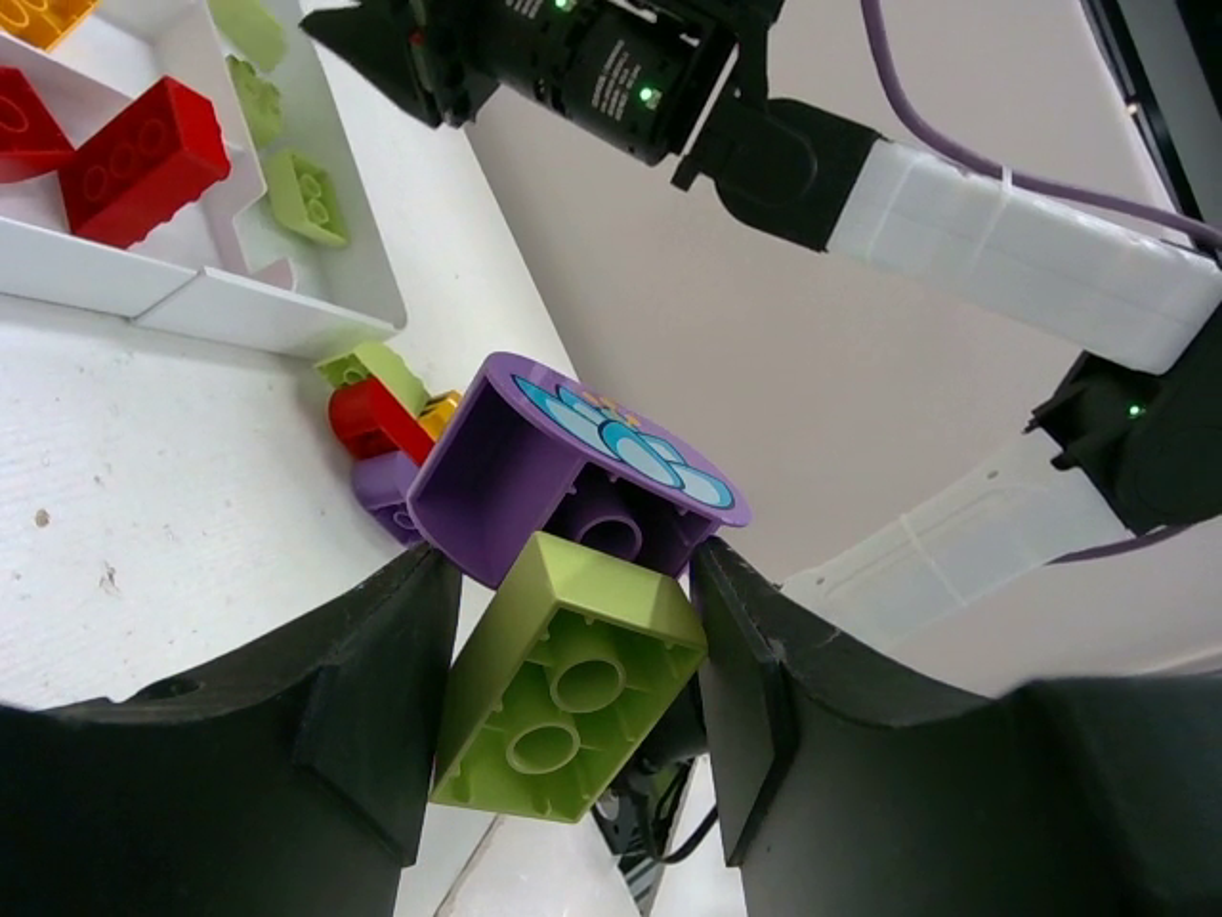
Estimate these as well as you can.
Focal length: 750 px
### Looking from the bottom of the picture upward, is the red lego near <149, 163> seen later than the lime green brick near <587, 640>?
yes

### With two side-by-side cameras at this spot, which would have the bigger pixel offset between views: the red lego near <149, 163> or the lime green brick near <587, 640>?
the lime green brick

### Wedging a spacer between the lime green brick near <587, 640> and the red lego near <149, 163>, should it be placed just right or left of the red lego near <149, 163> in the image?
right

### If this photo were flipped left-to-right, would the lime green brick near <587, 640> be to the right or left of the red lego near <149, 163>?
left

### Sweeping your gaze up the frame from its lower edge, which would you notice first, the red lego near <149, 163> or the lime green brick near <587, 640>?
the lime green brick

